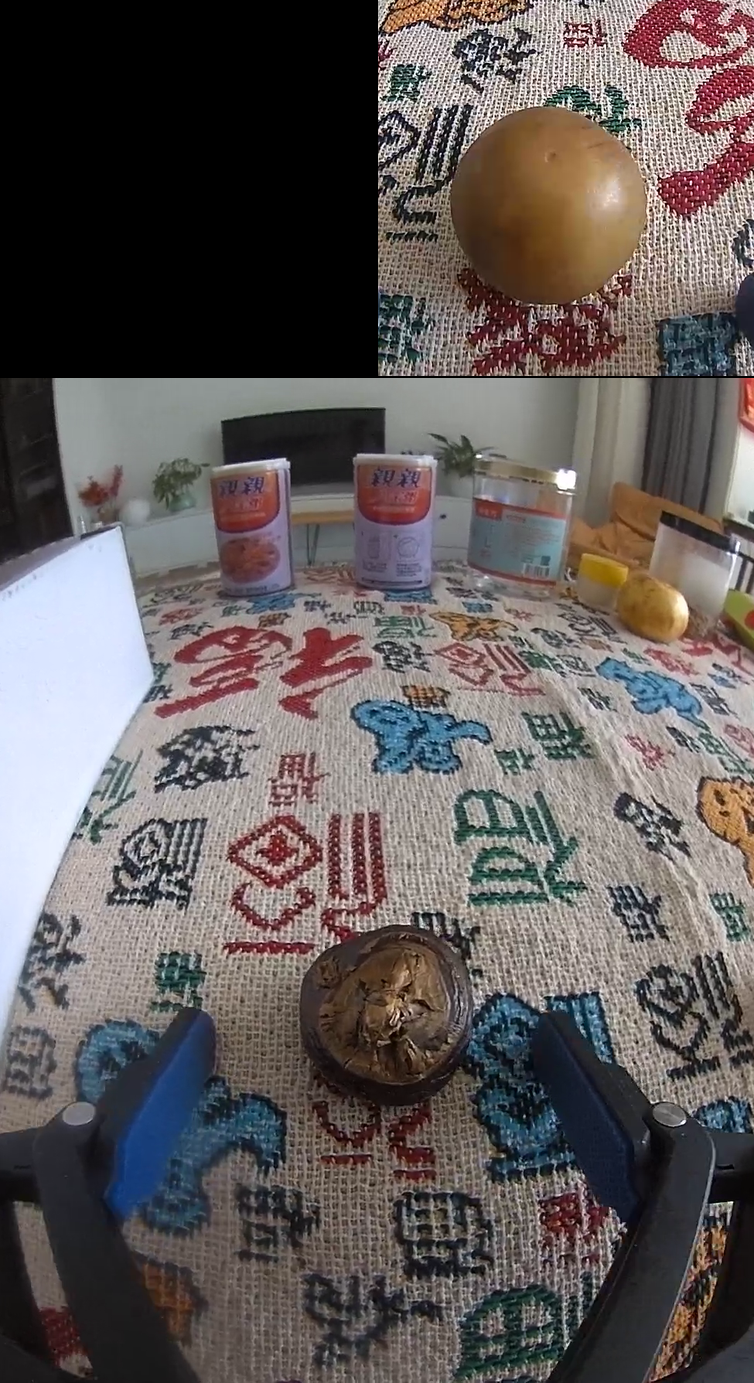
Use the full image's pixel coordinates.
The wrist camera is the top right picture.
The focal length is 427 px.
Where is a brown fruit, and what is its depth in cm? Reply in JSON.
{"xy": [549, 206], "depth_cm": 8.6}
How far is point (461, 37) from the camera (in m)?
0.183
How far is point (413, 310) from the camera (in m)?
0.111
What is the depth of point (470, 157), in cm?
9.6
